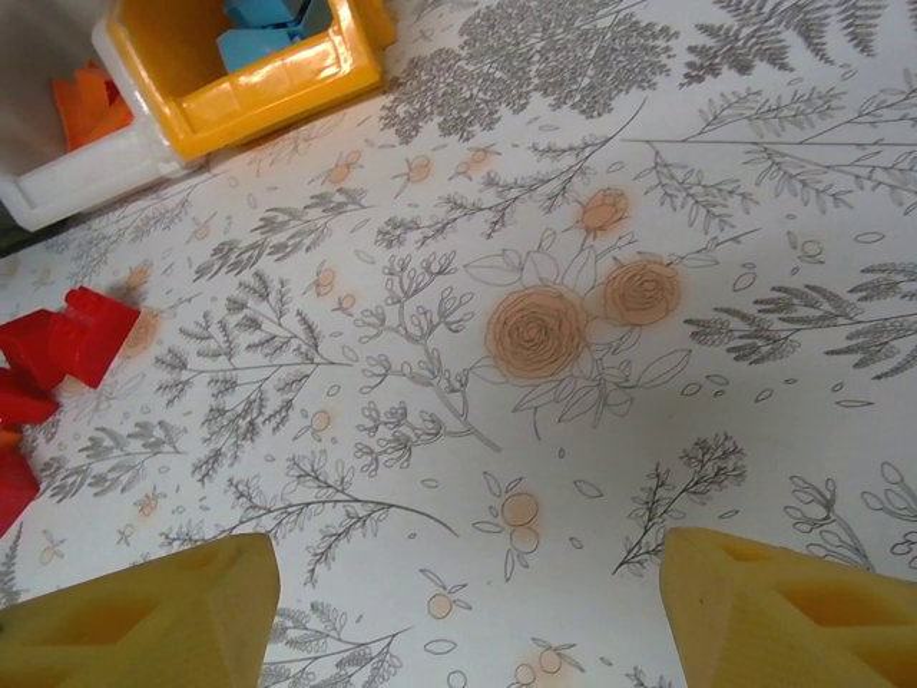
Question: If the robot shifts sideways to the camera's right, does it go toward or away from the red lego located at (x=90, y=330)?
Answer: Away from.

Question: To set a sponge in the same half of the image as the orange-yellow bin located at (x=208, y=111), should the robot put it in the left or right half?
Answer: Left.

